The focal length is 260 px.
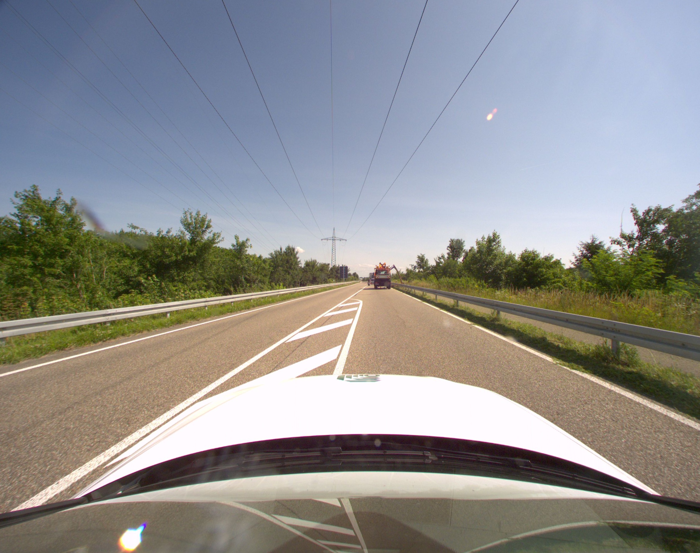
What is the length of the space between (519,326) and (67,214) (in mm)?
19650

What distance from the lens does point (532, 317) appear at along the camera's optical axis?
21.4 feet

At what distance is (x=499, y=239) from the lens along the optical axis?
27158mm

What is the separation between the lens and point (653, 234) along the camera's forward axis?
14936 millimetres

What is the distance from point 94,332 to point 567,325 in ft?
35.5

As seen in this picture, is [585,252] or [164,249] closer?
[164,249]

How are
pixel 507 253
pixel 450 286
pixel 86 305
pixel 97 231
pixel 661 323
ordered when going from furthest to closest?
pixel 507 253 > pixel 450 286 > pixel 97 231 > pixel 86 305 > pixel 661 323

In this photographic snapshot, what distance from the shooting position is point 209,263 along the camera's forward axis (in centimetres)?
1827

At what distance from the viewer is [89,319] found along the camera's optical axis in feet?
21.6

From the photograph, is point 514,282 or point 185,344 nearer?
point 185,344

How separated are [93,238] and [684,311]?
2262 centimetres

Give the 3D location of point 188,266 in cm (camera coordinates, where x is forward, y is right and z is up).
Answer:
(1713, -1086, 54)

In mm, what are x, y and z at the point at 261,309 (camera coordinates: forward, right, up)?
(13485, -4787, -1745)

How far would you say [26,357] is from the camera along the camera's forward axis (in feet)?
16.8

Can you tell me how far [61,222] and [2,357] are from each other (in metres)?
8.98

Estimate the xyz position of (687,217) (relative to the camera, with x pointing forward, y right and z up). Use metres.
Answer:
(13.26, 16.85, 2.86)

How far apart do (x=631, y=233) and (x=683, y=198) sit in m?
4.92

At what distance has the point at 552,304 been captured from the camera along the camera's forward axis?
10762 mm

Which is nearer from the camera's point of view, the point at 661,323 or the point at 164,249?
the point at 661,323

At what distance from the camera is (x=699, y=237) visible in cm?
1204

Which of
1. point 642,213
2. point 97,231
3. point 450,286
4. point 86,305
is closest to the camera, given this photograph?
point 86,305

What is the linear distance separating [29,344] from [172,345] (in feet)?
8.22

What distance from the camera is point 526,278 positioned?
79.0 ft
